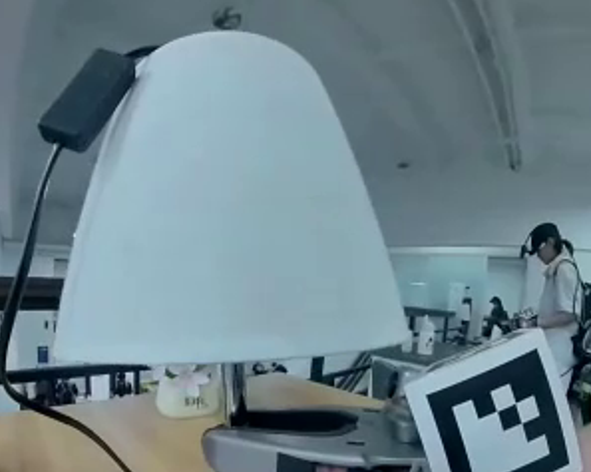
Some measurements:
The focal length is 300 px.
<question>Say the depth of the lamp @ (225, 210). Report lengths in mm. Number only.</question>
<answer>139</answer>
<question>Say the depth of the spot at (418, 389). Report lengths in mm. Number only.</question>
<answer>110</answer>
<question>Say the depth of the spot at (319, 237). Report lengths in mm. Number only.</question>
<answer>150</answer>
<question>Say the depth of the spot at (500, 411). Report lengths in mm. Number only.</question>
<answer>97</answer>
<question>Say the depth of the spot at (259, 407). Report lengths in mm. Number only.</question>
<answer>584</answer>
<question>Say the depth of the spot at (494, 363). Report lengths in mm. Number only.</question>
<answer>106</answer>
